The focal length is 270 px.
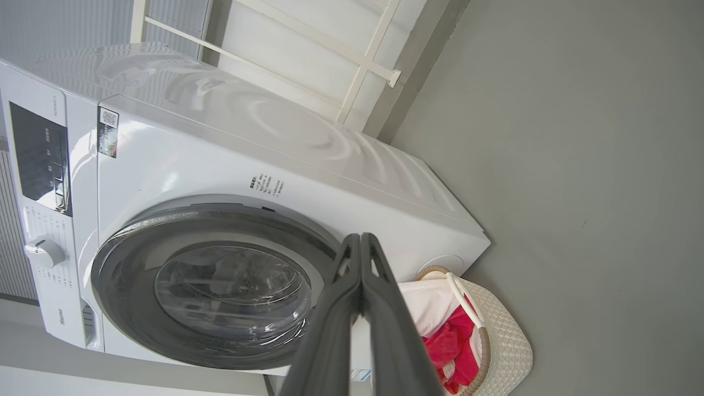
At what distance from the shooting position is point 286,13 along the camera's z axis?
112.4 centimetres

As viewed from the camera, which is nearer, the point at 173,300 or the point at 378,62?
the point at 173,300

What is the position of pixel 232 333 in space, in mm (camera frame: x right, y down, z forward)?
(-290, 279, 658)

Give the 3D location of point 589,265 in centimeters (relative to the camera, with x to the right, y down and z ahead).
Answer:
(39.3, 7.5, 42.6)

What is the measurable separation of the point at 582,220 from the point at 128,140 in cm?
73.1

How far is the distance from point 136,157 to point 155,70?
11.09 inches

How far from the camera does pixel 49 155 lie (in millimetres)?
376

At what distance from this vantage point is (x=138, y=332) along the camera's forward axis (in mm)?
547

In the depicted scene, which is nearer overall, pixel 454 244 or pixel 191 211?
pixel 191 211

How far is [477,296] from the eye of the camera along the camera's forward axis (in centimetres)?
45.6

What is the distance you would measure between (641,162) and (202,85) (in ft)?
2.73

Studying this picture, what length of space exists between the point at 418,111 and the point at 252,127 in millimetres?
830

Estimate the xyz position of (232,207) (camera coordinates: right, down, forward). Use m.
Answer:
(-0.181, -0.019, 0.415)

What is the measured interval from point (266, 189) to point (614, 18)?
0.73m

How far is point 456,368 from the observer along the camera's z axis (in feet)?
1.75

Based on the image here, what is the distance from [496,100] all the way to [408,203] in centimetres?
45.3

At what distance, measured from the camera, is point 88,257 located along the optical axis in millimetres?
472

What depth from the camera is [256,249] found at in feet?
1.54

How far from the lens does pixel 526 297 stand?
50.9 cm

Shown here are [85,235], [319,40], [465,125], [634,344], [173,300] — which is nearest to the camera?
[634,344]

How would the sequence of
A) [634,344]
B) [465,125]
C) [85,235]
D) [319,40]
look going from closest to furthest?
[634,344], [85,235], [465,125], [319,40]

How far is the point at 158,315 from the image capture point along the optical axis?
553 mm

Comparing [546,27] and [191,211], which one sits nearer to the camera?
[191,211]
